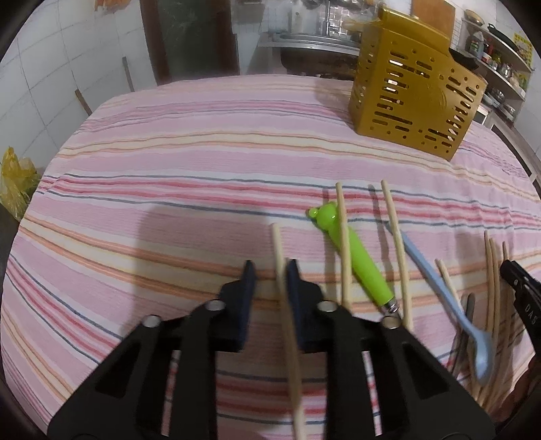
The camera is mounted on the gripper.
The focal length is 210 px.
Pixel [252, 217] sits 14.7 centimetres from the camera.
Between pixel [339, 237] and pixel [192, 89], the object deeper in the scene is pixel [192, 89].
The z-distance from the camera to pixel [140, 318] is 10.2 centimetres.
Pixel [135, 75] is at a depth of 110.2 centimetres.
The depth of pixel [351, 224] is 14.3 centimetres.
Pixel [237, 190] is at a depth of 16.0 centimetres.
